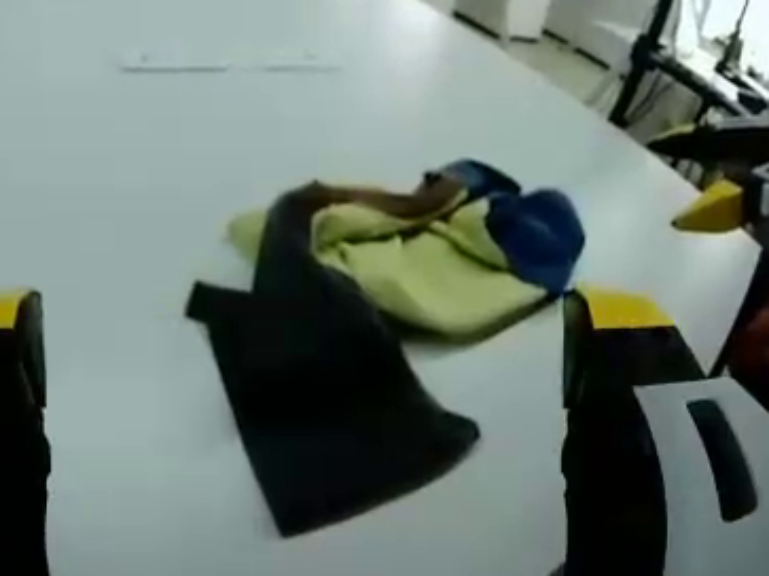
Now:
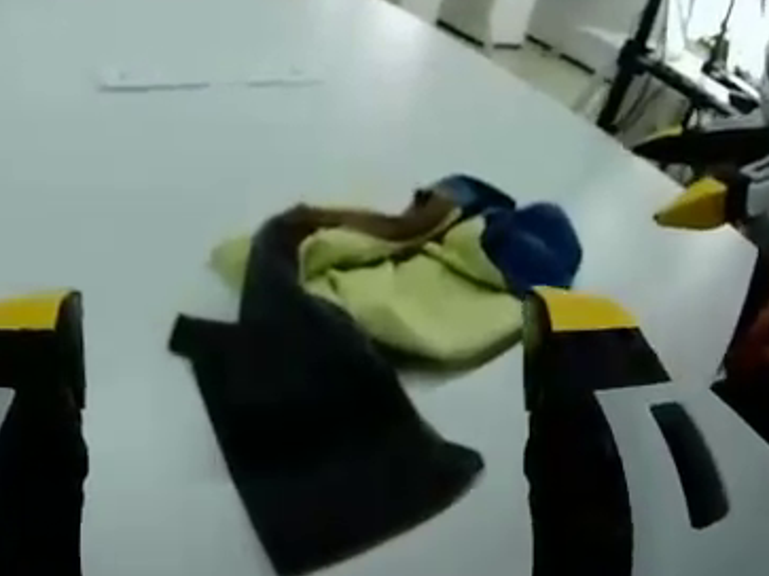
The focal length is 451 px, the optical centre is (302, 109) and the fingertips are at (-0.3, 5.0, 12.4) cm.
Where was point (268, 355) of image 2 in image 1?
[279, 322]
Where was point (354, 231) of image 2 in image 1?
[365, 207]
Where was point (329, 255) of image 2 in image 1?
[340, 228]
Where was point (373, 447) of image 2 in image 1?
[377, 414]
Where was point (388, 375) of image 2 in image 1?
[393, 346]
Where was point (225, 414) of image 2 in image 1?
[238, 377]
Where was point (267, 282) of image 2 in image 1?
[281, 254]
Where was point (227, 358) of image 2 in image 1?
[241, 325]
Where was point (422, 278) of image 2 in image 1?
[428, 255]
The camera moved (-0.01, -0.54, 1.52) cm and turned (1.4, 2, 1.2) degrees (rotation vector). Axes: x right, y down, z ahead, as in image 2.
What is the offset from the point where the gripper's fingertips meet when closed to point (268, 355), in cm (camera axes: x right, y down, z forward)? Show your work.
Match in image 1: (279, 322)
Lens distortion: too large to triangulate
Estimated depth: about 20.5 cm
Right of the camera: about -1.7 cm
Down from the camera: about 12.5 cm
Offset = (right, down, depth) - fingertips = (-1.7, 12.5, 20.5) - (-0.3, 5.0, 12.4) = (-1.4, 7.5, 8.1) cm
Between the fingers? no
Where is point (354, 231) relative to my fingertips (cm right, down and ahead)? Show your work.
Match in image 1: (365, 207)
Lens distortion: too large to triangulate
Estimated depth: about 27.9 cm
Right of the camera: about 3.4 cm
Down from the camera: about 7.8 cm
Offset = (right, down, depth) - fingertips = (3.4, 7.8, 27.9) - (-0.3, 5.0, 12.4) = (3.7, 2.8, 15.5) cm
Between the fingers? no
